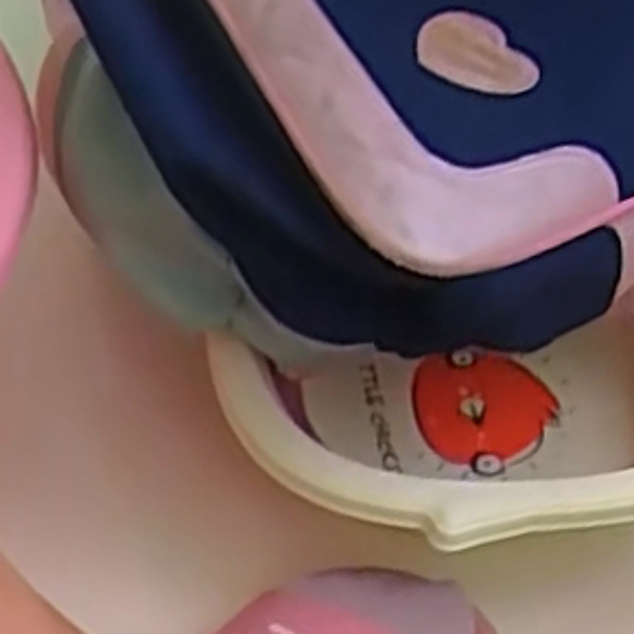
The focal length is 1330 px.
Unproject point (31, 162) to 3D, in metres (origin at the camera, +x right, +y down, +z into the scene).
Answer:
(-0.117, -0.063, 0.549)

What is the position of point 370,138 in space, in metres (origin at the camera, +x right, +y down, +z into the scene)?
(0.019, -0.063, 0.483)

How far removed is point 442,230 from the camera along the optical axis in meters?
0.47

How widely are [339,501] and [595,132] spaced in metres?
0.18

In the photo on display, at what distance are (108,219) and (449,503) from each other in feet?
0.67

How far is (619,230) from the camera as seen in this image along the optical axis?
511mm

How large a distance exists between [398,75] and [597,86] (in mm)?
77

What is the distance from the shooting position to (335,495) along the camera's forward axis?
0.55m

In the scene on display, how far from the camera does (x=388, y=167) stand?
1.575ft

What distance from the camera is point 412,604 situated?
55.9 centimetres

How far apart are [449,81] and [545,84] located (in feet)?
0.12

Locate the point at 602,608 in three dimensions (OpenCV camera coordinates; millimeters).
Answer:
(129, 132, 596)

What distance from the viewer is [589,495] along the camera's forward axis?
54.0cm

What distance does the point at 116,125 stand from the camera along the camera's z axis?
0.60 metres

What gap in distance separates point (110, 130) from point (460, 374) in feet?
0.73

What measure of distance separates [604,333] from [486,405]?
3.02 inches

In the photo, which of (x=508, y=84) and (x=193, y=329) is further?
(x=193, y=329)

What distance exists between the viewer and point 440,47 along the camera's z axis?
0.53 metres

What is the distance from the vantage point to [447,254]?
0.47 m
